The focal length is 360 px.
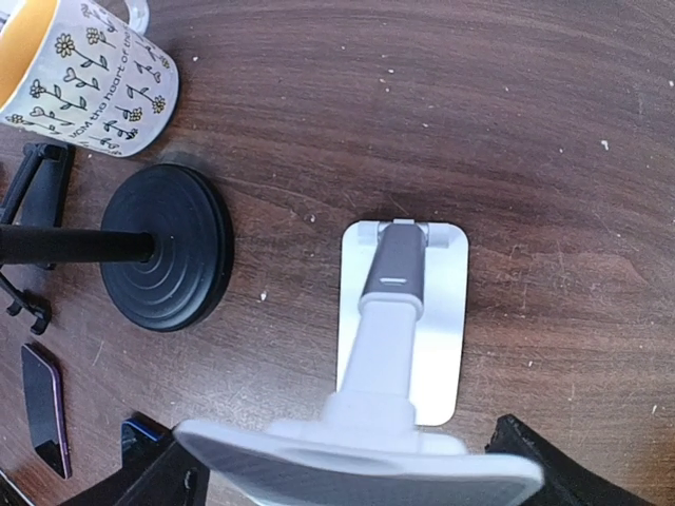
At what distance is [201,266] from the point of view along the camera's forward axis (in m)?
0.199

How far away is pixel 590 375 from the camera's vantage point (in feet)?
0.548

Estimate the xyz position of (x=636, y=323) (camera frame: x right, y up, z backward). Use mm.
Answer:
(176, -43, -161)

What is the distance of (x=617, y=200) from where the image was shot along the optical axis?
16.5 centimetres

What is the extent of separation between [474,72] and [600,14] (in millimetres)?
118

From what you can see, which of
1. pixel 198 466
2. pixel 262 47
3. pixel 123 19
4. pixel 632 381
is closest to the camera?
pixel 198 466

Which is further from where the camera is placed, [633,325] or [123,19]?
[123,19]

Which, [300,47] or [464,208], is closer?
[464,208]

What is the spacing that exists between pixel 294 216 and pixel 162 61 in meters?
0.143

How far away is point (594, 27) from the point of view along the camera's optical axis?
16.6cm

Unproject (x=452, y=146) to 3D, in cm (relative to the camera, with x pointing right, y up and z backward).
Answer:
(6.1, 5.8, -18.6)

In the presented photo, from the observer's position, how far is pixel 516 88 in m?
0.178

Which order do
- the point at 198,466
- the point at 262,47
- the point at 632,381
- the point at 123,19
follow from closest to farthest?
the point at 198,466
the point at 632,381
the point at 262,47
the point at 123,19

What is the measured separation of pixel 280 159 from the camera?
20.6 centimetres

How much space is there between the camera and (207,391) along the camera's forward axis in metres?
0.215

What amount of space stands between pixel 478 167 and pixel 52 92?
232 millimetres

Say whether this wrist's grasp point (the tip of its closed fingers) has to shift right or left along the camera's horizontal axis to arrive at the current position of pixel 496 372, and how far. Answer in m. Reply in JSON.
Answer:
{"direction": "right", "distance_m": 0.084}

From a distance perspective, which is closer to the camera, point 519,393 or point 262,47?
point 519,393

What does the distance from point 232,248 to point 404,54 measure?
158 mm

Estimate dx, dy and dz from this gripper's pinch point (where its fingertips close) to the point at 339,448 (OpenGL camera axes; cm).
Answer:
(-0.2, 2.4, 4.3)

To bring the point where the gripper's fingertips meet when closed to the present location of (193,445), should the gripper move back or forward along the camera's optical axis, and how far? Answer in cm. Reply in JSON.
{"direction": "back", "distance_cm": 3.7}

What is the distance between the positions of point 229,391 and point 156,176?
0.147 meters

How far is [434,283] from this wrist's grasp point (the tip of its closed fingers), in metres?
0.106

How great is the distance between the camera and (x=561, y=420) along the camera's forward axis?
0.170 metres

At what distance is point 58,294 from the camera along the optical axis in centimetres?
25.0

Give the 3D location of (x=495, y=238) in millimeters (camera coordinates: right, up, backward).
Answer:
(82, 6, -181)

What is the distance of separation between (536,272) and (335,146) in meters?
0.133
